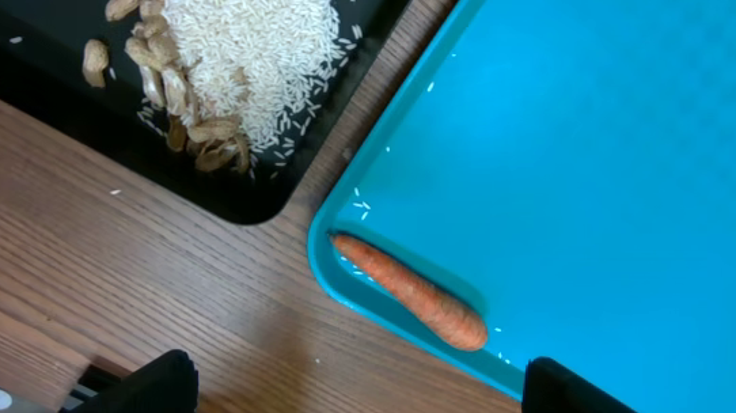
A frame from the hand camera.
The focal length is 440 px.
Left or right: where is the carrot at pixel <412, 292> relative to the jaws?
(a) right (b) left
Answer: (a) right
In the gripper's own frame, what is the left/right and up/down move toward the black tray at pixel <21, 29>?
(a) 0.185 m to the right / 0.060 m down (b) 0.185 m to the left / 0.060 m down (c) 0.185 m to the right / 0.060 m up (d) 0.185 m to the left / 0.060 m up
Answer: (d) 0.185 m to the left / 0.060 m up
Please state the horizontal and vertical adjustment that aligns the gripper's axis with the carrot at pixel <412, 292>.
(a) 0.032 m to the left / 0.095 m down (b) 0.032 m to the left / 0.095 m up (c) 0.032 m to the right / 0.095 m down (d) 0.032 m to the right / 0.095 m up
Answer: (c) 0.032 m to the right / 0.095 m down
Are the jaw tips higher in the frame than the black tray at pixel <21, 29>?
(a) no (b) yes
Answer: (a) no
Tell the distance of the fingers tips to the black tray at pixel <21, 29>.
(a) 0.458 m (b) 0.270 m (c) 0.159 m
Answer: (b) 0.270 m
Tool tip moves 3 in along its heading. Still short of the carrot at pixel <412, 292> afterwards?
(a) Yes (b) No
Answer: (a) Yes
